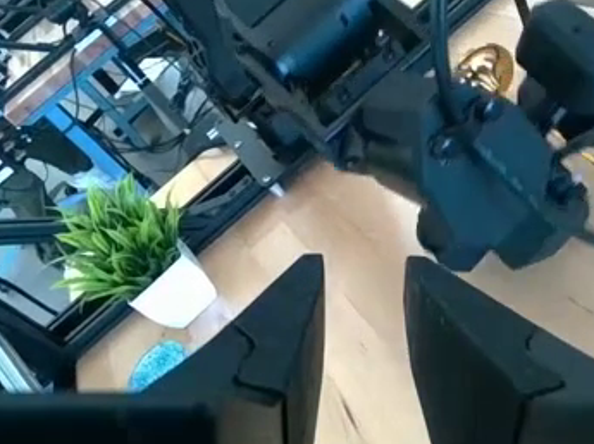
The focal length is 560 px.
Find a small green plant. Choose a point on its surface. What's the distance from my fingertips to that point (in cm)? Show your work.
Where the fingertips would meet: at (371, 278), depth ≈ 10.9 cm
Small green plant: at (119, 238), depth ≈ 47.9 cm
Ahead = object depth - fingertip depth = 47.9 - 10.9 = 37.0 cm
Right of the fingertips ≈ -18.0 cm
Down from the fingertips ≈ 2.9 cm
Total distance = √(ahead² + right² + down²) = √(37.0² + (-18.0)² + 2.9²) = 41.2 cm
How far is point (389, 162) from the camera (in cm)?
26.7
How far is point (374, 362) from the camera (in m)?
0.415
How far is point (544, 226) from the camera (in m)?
0.287
